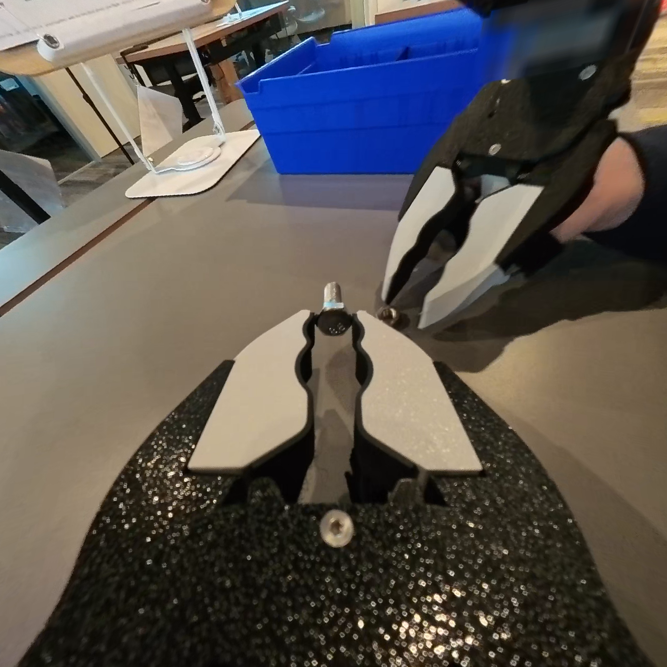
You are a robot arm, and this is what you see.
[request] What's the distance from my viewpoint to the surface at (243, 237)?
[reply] 31.3cm
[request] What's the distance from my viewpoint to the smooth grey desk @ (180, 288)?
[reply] 27.6cm
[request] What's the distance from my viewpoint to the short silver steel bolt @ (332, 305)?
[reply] 13.5cm
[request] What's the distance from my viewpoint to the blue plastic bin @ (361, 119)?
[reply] 29.7cm
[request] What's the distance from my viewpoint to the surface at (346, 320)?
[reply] 13.7cm
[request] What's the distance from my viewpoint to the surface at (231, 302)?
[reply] 25.1cm
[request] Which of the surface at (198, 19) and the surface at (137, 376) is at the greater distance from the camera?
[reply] the surface at (198, 19)
